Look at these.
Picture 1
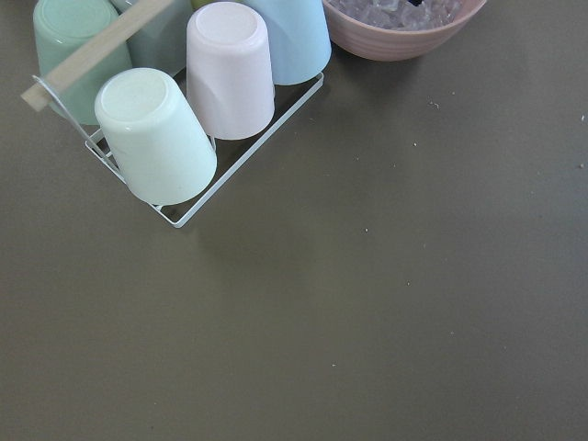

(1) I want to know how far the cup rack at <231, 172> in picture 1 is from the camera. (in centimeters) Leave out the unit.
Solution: 43.5
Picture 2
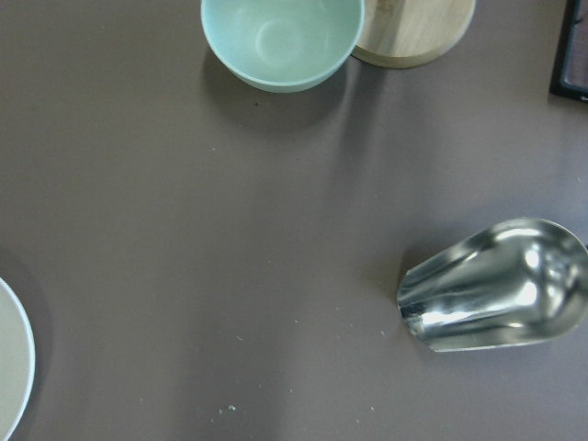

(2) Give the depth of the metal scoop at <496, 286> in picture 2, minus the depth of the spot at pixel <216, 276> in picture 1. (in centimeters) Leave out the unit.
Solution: -6.0
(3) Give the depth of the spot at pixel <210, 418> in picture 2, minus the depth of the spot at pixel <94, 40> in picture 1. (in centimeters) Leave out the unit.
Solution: 7.8
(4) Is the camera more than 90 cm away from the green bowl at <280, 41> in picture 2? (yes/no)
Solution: No.
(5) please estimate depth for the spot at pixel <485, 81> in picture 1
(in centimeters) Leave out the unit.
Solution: 48.2
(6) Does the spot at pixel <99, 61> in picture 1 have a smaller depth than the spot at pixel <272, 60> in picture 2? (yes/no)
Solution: Yes.
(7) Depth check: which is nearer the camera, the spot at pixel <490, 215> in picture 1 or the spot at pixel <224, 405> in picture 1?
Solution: spot at pixel <224, 405> in picture 1
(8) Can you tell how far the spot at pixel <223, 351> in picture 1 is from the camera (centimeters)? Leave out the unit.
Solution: 38.9
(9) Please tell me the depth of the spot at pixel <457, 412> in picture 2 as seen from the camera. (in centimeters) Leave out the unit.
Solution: 35.6
